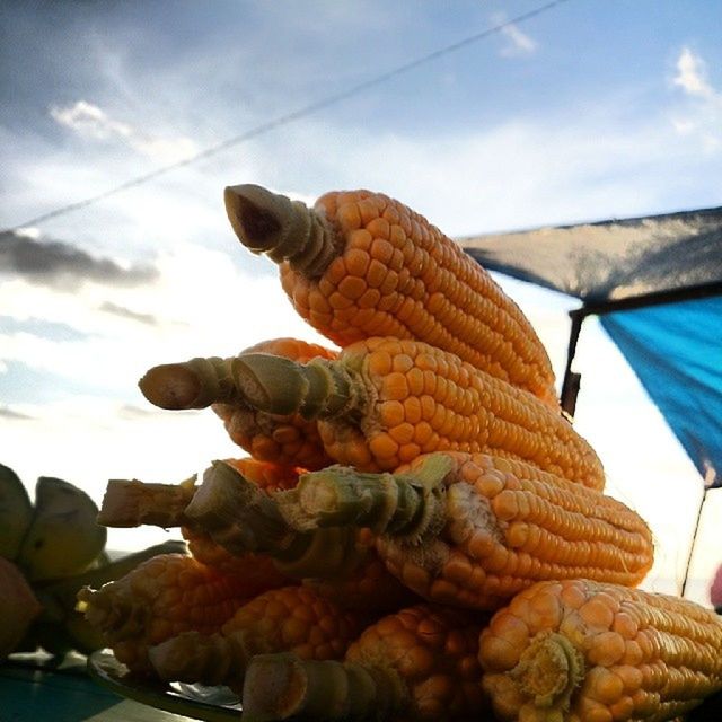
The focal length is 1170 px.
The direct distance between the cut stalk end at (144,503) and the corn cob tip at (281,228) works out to thirteen centimetres.
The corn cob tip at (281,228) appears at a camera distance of forty-eight centimetres.
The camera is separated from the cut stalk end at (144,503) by forty-nine centimetres.
